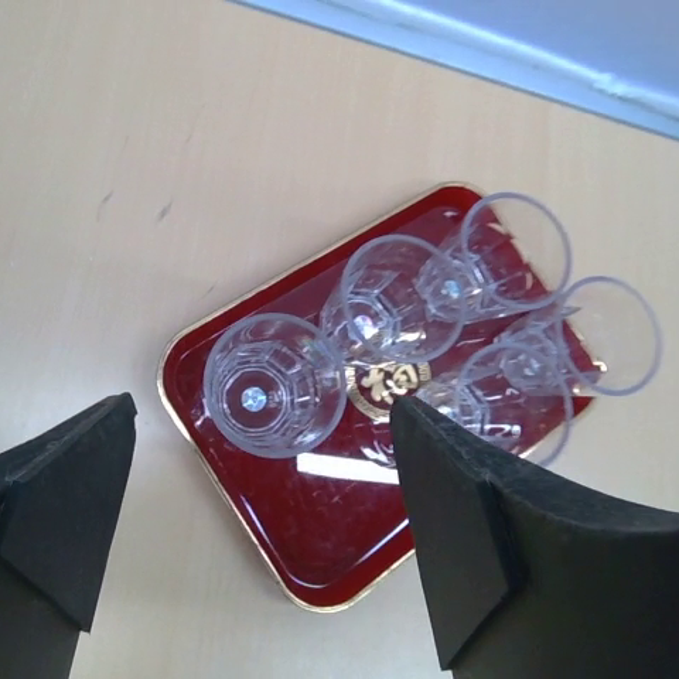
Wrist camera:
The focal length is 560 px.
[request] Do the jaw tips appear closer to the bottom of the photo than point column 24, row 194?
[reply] yes
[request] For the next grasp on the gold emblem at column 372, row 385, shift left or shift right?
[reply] right
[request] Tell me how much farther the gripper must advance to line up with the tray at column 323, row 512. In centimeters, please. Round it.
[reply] 4
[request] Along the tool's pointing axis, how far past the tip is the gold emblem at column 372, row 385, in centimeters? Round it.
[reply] 11
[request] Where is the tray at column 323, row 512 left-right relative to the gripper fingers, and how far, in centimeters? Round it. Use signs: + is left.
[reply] -3
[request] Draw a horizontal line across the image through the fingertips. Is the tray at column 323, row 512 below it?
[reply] yes
